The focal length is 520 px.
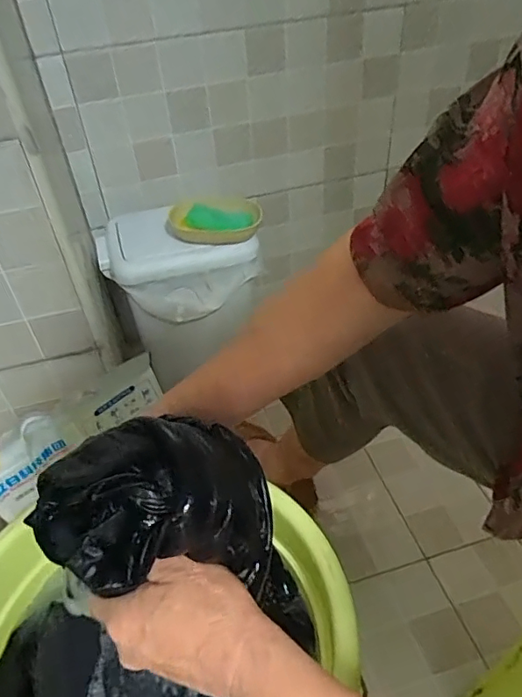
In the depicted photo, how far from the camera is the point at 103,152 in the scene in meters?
0.914

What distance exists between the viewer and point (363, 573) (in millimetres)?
776

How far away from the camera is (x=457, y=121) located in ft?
1.024

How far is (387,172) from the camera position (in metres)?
1.162

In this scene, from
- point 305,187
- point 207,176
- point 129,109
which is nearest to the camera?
point 129,109

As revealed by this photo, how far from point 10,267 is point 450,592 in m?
0.750

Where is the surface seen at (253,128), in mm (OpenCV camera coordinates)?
(-14, -420, 1003)

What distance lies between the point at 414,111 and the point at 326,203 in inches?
10.18

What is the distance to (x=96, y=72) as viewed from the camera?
931 millimetres

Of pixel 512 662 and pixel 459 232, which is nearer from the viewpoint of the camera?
pixel 459 232

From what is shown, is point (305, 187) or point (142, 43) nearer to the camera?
point (142, 43)

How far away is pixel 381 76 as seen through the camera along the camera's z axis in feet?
3.423

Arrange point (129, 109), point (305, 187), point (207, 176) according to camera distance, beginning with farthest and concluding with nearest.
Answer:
1. point (305, 187)
2. point (207, 176)
3. point (129, 109)

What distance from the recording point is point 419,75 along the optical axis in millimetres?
1081

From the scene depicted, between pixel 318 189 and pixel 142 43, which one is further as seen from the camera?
pixel 318 189

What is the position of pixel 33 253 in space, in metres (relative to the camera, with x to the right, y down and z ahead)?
(-0.282, -0.118, 0.644)

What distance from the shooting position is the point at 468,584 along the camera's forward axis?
0.757 m

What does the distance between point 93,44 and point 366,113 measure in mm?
535

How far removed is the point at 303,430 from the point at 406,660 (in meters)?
0.332

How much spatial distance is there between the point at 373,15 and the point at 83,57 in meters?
0.518

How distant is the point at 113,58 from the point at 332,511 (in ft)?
2.812

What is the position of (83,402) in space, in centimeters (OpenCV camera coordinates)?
(-23.2, 7.1, 67.6)

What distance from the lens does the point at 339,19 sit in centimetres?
94.9
